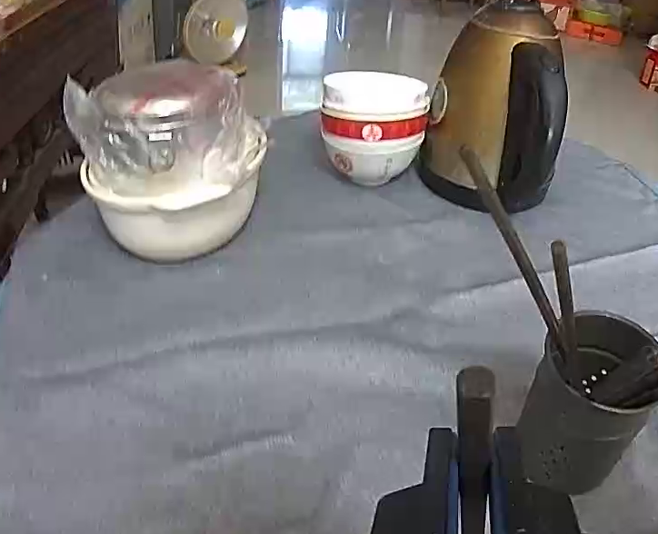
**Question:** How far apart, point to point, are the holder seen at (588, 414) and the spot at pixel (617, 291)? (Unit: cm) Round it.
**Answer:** around 26 cm

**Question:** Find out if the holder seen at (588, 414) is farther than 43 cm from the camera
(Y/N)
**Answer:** N

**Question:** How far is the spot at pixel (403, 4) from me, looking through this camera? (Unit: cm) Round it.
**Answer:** around 404 cm

